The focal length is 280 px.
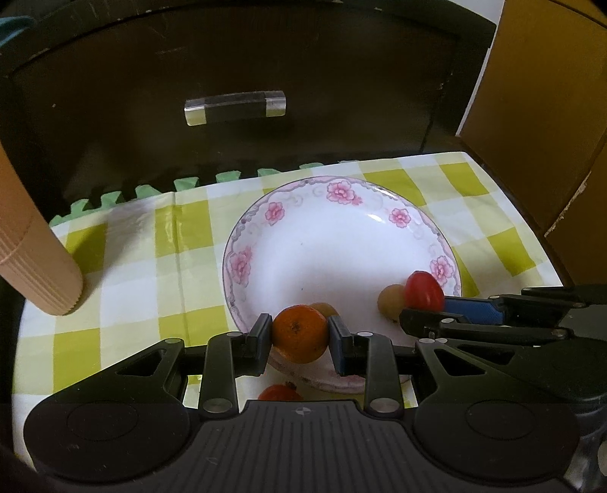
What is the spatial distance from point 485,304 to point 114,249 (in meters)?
0.300

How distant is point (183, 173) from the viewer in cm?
27.5

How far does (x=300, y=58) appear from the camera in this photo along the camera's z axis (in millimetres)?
207

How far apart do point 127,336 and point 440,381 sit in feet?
0.700

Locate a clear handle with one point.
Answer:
(235, 106)

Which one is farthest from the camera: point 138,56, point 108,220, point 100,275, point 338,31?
point 108,220

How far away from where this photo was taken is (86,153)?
0.700ft

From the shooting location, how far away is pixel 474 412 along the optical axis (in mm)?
51

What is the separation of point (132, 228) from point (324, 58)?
24.1 centimetres

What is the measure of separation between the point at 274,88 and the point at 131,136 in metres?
0.145

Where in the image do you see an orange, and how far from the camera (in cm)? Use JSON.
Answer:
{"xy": [299, 334], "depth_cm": 13.8}

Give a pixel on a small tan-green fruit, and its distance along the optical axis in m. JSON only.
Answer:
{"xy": [390, 302], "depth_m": 0.200}

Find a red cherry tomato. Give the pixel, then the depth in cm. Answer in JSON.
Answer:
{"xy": [423, 292], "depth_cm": 16.8}

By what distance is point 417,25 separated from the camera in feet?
0.613

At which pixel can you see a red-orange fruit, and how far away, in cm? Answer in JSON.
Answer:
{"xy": [280, 393], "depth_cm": 15.7}

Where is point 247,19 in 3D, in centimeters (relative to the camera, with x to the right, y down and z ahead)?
(-4.5, -19.0, 16.6)

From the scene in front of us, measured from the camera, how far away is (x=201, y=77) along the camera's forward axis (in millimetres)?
199

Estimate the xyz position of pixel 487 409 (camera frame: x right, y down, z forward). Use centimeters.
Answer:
(4.4, 3.7, 5.0)

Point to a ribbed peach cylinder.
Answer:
(33, 266)

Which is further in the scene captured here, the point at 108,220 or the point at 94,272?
the point at 108,220

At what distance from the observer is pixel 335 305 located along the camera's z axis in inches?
8.41

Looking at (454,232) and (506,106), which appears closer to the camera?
(454,232)

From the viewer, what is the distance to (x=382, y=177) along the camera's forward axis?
30.2 cm
